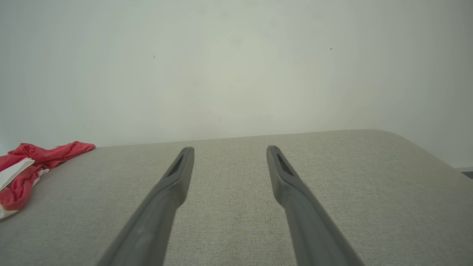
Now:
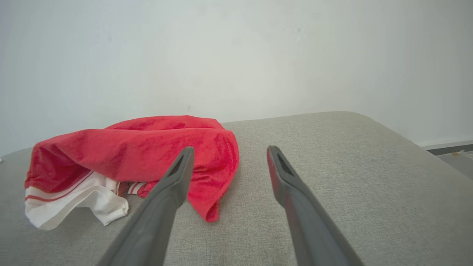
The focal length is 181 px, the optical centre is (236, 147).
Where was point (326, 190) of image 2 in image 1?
[360, 209]
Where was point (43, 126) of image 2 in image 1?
[90, 130]
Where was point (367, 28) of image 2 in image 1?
[401, 47]
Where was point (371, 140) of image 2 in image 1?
[405, 162]
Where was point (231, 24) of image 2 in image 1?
[265, 44]
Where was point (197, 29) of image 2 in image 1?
[234, 48]
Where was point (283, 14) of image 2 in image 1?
[316, 34]
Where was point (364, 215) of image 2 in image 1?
[399, 237]
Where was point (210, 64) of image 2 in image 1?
[244, 80]
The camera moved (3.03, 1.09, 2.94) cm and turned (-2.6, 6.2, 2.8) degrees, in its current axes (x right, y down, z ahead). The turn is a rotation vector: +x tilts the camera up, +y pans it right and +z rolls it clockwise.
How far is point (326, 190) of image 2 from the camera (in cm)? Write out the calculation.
In image 1: (360, 209)
Lens distortion: small
Without the rotation = (360, 209) rotated by (2.6, -6.2, -2.8) degrees = (334, 191)
Parallax in x = 334 - 326 = 8 px, too small to triangulate
Depth by eye: about 24.1 cm
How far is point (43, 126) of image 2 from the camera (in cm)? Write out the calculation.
In image 1: (90, 130)
Lens distortion: too large to triangulate
Depth by eye: about 66.7 cm
